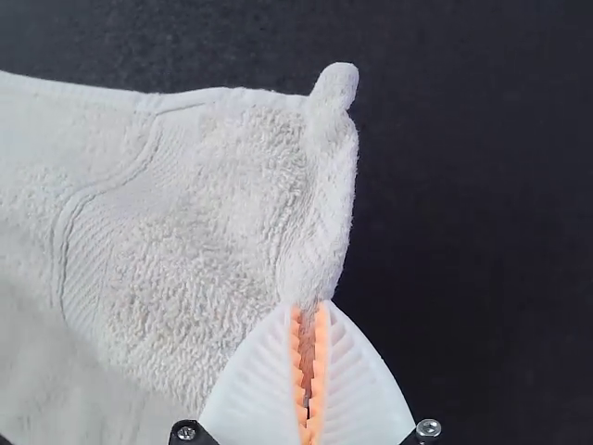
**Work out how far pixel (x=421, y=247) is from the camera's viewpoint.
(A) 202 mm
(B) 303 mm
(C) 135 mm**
A

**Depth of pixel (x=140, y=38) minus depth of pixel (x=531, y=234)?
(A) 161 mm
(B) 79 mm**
B

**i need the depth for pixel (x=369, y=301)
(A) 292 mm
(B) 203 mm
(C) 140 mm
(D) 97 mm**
B

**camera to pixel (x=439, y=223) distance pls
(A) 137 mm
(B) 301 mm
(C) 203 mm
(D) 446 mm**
C

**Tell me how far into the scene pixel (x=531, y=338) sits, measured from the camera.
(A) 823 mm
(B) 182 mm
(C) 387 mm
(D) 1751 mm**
B

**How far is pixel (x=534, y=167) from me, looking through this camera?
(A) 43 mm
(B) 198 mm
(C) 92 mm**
B

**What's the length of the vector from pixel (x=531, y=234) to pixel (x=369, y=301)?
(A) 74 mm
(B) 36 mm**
A

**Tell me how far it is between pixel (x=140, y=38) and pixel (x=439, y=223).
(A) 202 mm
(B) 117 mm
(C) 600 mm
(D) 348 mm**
A

